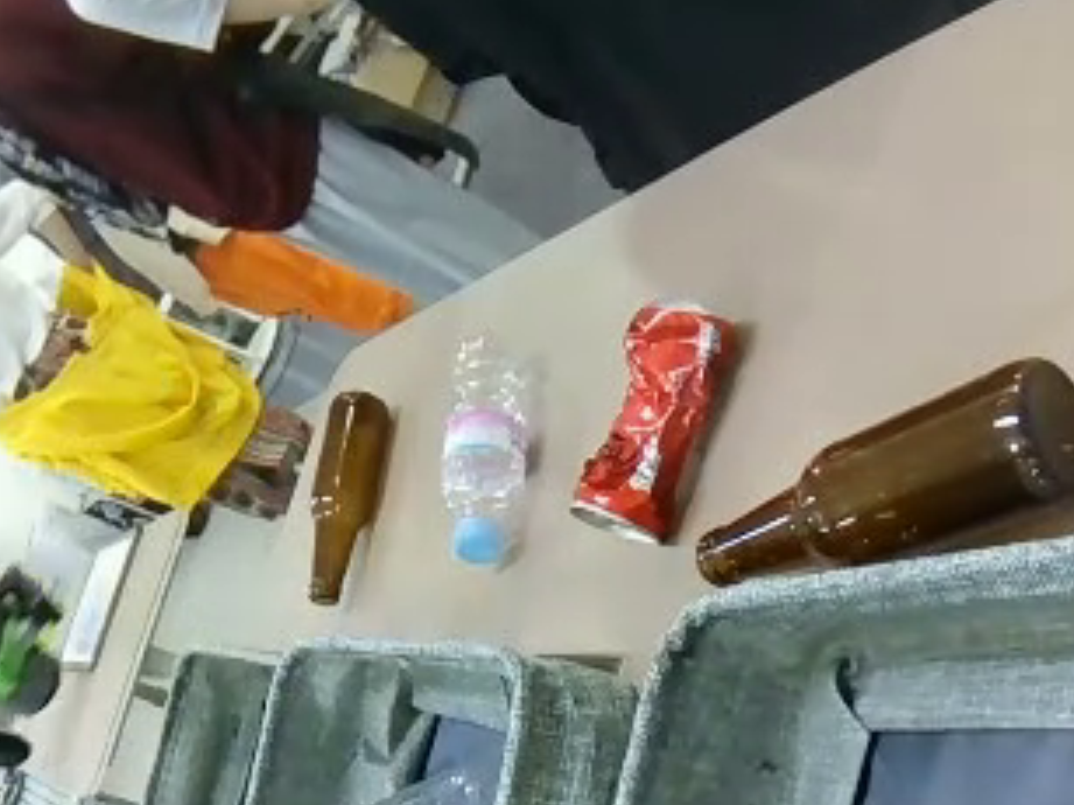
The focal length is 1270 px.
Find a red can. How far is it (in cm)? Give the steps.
Location: (676, 344)
Endpoints: (615, 530), (693, 305)
Size in the image = sqrt((693 - 615)^2 + (530 - 305)^2) = 238 px
Physical size ≈ 12.5 cm
Depth = focal length * physical size / size in the image = 1270 * 12.5 / 238 = 66.7 cm
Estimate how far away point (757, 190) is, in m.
0.689
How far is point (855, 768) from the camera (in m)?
0.458
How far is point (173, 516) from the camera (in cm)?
264.2
